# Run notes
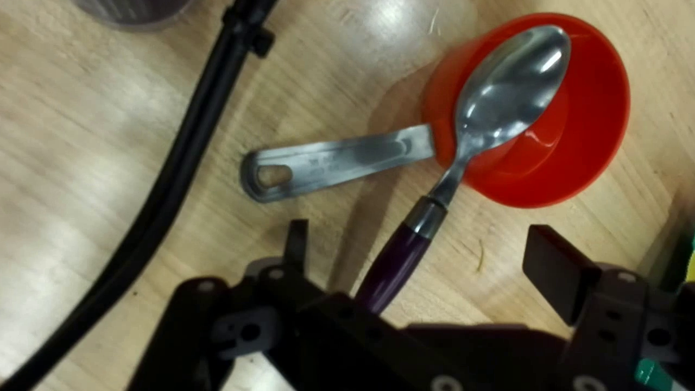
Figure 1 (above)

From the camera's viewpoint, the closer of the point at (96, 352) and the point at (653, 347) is the point at (653, 347).
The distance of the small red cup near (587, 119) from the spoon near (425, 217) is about 87 millimeters.
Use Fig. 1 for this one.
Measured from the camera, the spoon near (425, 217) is 149 millimeters away.
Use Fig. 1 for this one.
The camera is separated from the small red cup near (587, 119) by 171 millimeters.
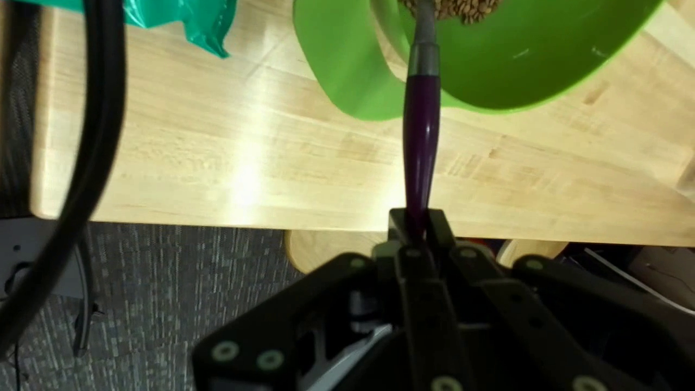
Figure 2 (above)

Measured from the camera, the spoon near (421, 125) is 154 millimeters away.
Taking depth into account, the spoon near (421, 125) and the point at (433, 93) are 13 millimeters apart.
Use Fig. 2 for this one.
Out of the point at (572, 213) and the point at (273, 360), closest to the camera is the point at (273, 360).
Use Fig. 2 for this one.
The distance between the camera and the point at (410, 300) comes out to 96 millimeters.
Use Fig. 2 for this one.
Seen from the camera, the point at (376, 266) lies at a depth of 121 millimeters.
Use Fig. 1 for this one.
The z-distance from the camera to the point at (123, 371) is 154 millimeters.
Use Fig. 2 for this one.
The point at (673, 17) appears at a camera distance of 377 millimeters.
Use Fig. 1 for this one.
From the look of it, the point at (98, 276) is 147 millimeters from the camera.
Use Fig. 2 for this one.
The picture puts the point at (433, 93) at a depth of 153 millimeters.
